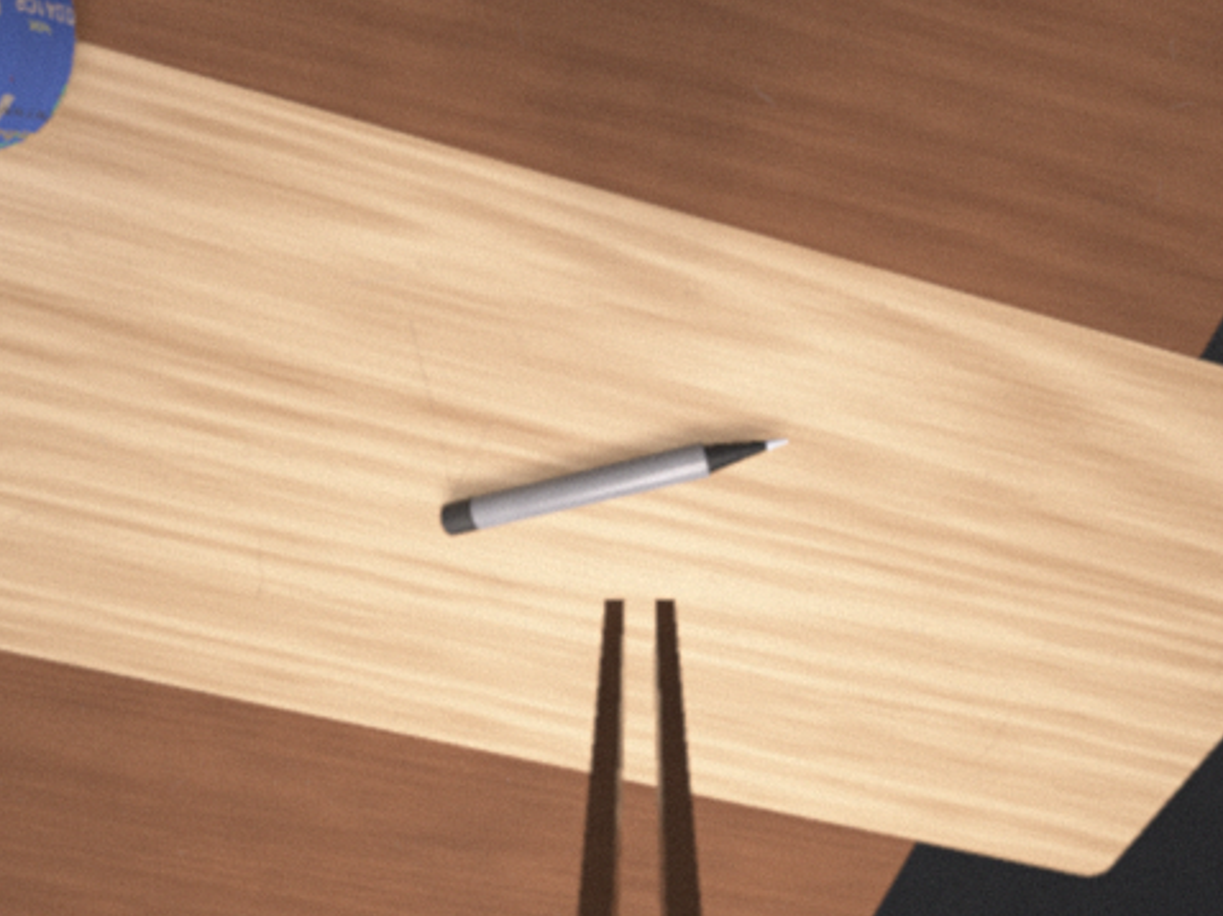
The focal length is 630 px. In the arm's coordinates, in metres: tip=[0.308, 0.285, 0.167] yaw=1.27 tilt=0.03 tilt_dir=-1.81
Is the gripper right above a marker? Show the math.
Marker: at (597, 484)
Going straight down, the gripper lands at: (649, 425)
Error right in the image ≈ -0.017 m
Error up in the image ≈ -0.018 m
Image right, in the arm's axes = (cos(yaw), sin(yaw)) = (cos(1.27), sin(1.27)) = (0.296, 0.955)
Image up, in the arm's axes = (-sin(yaw), cos(yaw)) = (-0.955, 0.296)
Move = error right · image right + error up · image up = -0.017 · (0.296, 0.955) + (-0.018) · (-0.955, 0.296) = (0.012, -0.022) m
Goal = tip + move = (0.308, 0.285) + (0.012, -0.022) = (0.320, 0.263) m
Distance to move = √(0.012² + (-0.022)²) = 0.025 m
Lined up (within 0.02 m)? 0.025 ≥ 0.02, so no
